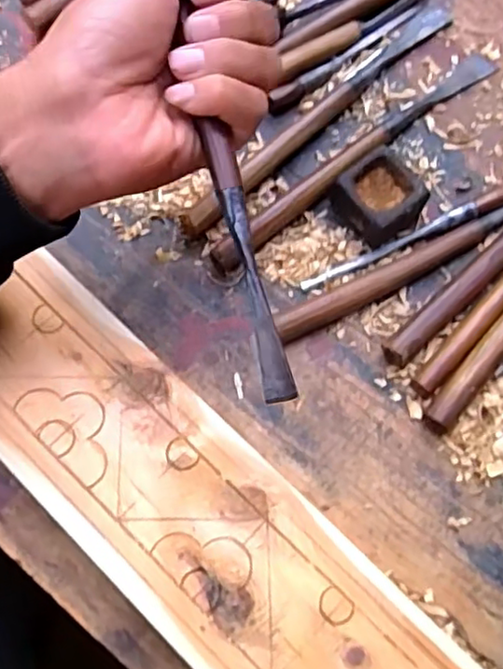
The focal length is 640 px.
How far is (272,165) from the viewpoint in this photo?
43.0cm

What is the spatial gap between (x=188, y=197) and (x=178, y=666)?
0.931 ft

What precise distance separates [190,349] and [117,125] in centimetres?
16.2

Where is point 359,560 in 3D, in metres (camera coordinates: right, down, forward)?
(0.057, 0.119, 0.334)

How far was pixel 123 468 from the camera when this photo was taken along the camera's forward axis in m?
0.344

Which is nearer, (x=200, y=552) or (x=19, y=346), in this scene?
(x=200, y=552)

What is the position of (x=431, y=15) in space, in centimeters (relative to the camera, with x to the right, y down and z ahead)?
(13.5, -23.9, 47.8)

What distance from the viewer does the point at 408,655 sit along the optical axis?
31.4 cm

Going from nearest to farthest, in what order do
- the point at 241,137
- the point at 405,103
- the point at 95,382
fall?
the point at 241,137, the point at 95,382, the point at 405,103

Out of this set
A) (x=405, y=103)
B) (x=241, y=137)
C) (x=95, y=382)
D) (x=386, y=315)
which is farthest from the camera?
(x=405, y=103)

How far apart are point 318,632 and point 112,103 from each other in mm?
265

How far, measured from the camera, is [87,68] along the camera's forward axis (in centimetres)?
26.2

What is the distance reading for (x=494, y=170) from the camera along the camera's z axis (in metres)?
0.437

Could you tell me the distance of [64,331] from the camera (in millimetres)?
371

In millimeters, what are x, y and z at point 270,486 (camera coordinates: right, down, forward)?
(10, 82, 344)

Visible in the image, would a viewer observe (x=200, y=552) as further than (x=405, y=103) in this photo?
No

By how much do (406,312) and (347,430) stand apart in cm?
8.5

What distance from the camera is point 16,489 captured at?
373mm

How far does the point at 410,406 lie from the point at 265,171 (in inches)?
7.13

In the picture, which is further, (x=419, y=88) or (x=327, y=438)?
(x=419, y=88)

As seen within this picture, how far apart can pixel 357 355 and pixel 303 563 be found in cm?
13.1

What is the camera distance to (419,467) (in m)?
0.373

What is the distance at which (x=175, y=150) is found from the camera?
0.284 metres
